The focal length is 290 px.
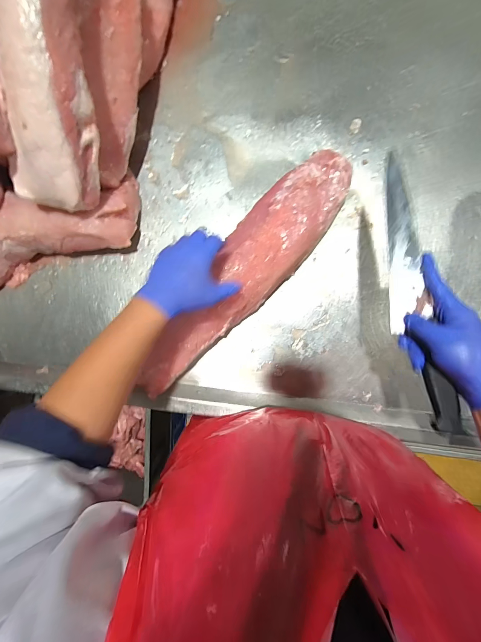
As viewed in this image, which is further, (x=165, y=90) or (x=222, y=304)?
(x=165, y=90)

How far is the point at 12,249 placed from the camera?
534 mm

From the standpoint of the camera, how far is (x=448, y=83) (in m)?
0.506

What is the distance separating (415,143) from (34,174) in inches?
24.71

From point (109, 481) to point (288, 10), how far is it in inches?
31.89

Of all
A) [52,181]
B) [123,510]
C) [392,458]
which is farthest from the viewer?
[52,181]

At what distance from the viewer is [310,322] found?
0.541 m

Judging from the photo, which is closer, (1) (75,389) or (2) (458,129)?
(1) (75,389)

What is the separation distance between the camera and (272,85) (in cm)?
53.6

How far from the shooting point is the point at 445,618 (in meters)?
0.176

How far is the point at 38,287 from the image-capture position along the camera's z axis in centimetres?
58.2

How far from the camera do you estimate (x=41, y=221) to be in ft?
1.670

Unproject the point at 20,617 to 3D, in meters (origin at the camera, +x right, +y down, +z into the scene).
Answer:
(-0.125, 0.168, 0.164)

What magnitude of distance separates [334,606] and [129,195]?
590mm

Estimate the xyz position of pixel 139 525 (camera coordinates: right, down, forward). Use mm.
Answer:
(-88, 178, 252)

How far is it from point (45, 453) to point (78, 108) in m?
0.437

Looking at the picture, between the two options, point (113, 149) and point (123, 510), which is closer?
point (123, 510)

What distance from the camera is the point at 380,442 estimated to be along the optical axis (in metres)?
0.382

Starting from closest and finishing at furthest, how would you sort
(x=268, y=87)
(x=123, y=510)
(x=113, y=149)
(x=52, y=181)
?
(x=123, y=510) → (x=52, y=181) → (x=113, y=149) → (x=268, y=87)

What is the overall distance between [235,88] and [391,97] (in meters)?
0.283

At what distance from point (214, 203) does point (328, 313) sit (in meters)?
0.299

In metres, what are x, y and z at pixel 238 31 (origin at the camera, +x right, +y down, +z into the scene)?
(-0.004, -0.539, 0.539)

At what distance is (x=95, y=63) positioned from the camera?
1.421 ft
